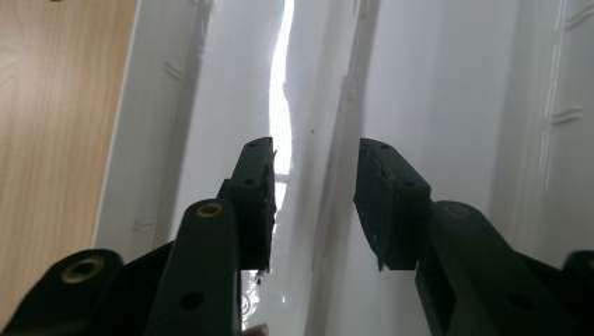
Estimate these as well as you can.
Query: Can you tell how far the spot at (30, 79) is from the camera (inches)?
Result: 11.7 inches
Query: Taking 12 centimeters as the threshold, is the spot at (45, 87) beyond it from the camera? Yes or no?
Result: yes
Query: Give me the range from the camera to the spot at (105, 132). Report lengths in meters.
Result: 0.280 meters
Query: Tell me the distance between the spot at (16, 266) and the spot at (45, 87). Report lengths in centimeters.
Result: 17.4 centimeters
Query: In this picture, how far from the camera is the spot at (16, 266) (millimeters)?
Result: 288 millimeters
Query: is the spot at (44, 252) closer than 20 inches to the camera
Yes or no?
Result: yes
